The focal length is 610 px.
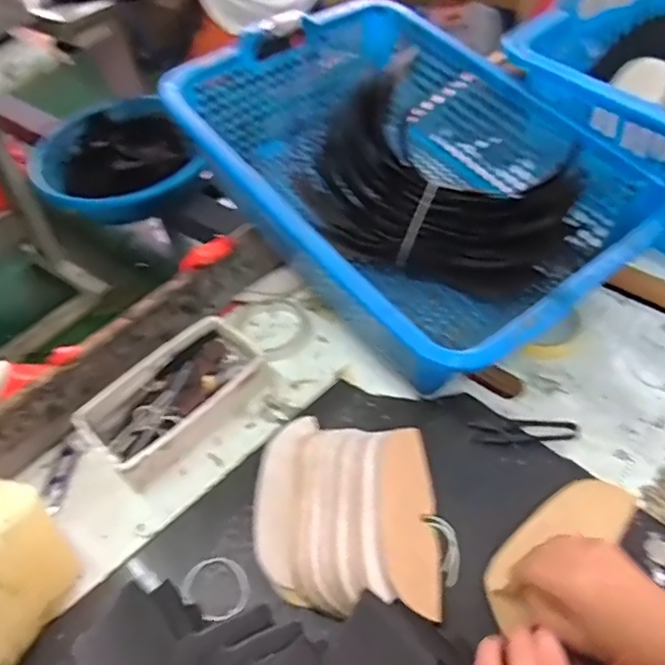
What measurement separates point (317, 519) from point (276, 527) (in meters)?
0.042

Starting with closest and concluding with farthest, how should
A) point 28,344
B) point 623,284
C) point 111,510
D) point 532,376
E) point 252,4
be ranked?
point 111,510 → point 532,376 → point 623,284 → point 252,4 → point 28,344

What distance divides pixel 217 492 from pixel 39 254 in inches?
63.53

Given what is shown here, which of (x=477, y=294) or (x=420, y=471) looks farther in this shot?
(x=477, y=294)

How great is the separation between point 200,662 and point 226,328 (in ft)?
1.156

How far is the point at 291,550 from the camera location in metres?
0.509

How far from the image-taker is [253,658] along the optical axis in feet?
1.390

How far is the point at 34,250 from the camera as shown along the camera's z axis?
1915 millimetres

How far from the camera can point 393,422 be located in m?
0.607

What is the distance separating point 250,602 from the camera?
19.76 inches

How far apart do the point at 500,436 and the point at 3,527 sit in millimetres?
437

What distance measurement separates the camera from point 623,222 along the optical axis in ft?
2.236

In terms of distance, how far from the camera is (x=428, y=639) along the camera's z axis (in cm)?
45.0

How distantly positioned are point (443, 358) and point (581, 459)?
19.9 cm

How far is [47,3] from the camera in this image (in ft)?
4.965

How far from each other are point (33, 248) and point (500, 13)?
1935 millimetres

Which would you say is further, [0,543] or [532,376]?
[532,376]

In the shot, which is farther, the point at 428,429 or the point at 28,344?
the point at 28,344

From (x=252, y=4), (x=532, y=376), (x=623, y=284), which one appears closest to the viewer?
(x=532, y=376)

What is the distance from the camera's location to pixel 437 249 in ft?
2.167

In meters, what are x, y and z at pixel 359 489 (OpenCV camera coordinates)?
(0.022, 0.132, 0.510)

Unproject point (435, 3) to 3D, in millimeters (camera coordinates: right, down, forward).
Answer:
(433, -1390, 2541)

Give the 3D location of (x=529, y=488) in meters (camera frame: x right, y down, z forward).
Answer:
(0.180, 0.143, 0.555)
